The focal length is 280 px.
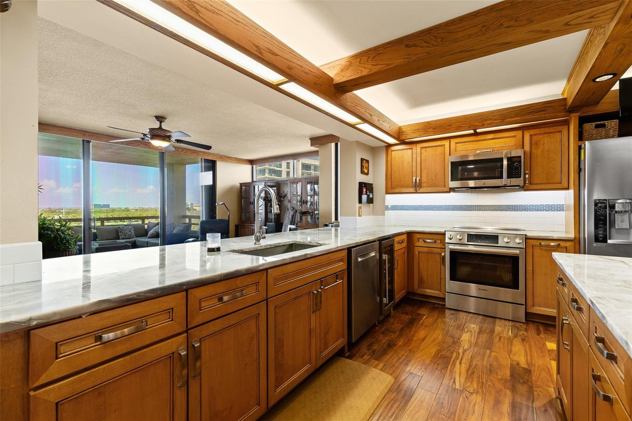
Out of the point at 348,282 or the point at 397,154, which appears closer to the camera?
the point at 348,282

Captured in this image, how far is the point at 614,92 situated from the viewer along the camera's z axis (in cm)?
278

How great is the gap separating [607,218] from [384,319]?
2.33 meters

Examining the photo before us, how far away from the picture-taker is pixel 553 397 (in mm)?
1870

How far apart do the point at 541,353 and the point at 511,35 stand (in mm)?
2543

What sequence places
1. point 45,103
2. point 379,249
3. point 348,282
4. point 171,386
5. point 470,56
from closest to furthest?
point 171,386
point 470,56
point 348,282
point 379,249
point 45,103

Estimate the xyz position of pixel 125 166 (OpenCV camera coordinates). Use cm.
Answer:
(-378, -87, 554)

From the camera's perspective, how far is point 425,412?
1757mm

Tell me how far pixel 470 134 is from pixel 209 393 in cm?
402

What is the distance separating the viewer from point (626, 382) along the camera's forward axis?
2.40ft

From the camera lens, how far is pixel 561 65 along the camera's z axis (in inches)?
100.0

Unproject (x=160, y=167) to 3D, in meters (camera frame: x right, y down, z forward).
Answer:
(-3.36, -0.93, 6.03)

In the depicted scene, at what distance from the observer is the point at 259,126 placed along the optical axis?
451cm

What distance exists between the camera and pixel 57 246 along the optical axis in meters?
4.12

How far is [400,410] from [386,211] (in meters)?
3.14

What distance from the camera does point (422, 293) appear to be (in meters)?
3.74

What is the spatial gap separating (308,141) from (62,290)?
487 cm

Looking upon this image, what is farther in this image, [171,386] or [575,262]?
[575,262]

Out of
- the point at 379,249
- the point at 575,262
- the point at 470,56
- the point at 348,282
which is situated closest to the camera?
the point at 575,262

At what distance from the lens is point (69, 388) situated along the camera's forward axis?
891mm

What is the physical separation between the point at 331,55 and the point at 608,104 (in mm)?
2874

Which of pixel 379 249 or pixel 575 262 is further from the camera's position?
pixel 379 249

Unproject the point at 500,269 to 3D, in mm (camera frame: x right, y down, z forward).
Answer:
(2118, 683, 3209)
